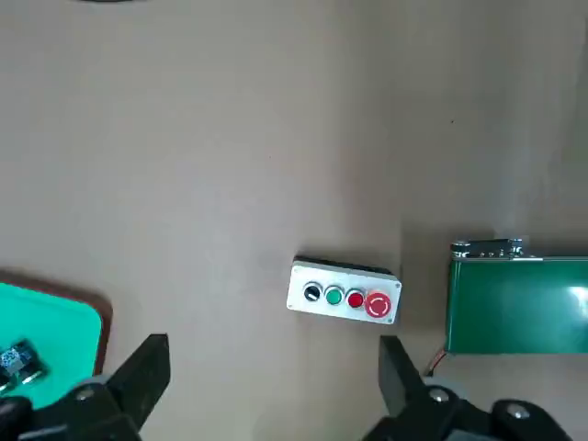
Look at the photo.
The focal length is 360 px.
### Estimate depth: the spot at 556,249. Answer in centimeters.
60.0 centimeters

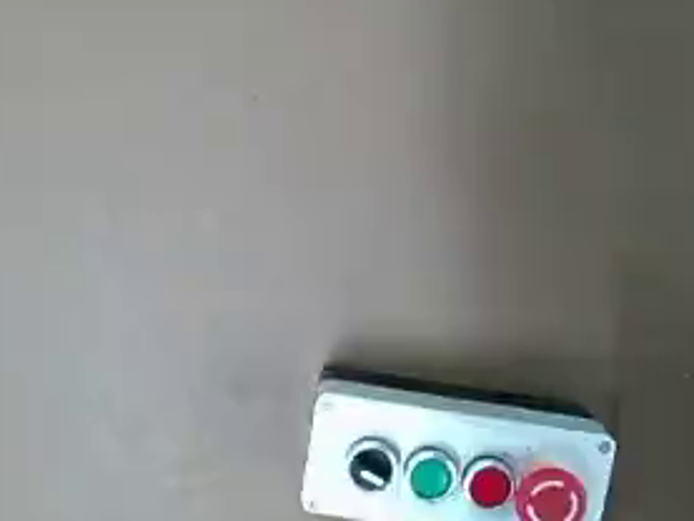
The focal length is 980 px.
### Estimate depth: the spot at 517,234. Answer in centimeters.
59.6 centimeters

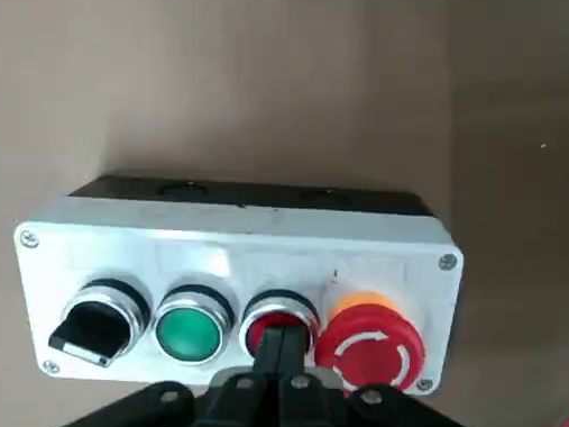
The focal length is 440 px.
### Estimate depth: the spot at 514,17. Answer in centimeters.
18.9 centimeters

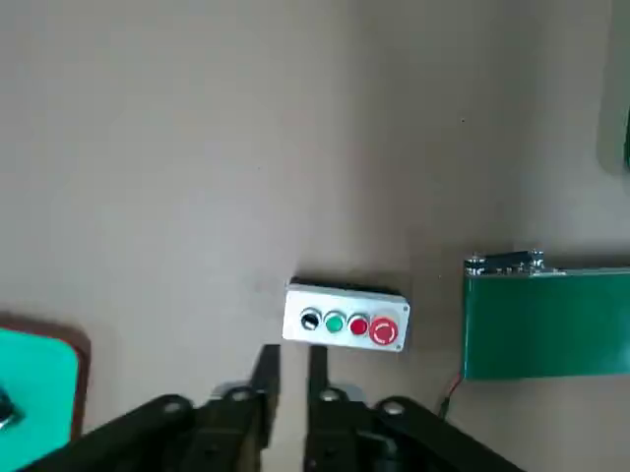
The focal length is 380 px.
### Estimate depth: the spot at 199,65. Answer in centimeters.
52.5 centimeters

